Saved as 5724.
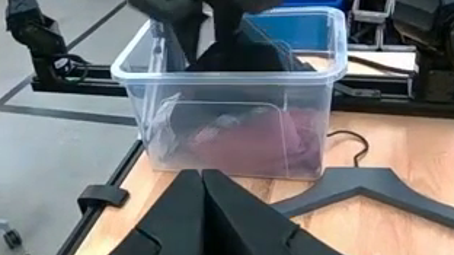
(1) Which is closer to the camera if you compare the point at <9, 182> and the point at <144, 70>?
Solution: point at <144, 70>
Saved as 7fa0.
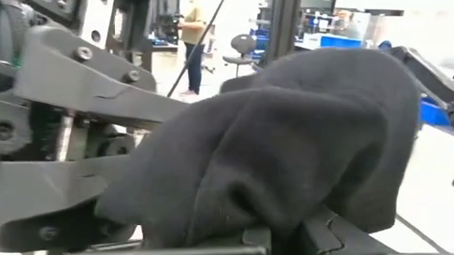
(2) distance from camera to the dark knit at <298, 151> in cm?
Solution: 7.8
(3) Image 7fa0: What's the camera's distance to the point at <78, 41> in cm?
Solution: 12.9
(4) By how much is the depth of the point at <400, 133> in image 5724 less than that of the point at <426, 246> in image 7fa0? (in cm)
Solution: 139.6
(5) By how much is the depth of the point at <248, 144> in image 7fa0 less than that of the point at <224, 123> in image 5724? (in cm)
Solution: 47.2
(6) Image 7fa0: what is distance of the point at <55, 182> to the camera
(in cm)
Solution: 12.0
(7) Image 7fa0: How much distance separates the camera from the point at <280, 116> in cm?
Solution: 7.8
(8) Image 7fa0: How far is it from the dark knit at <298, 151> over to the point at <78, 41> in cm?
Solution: 10.4
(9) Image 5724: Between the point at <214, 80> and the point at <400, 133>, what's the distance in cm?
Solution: 28.8
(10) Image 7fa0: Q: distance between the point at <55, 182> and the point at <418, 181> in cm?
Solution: 360.0
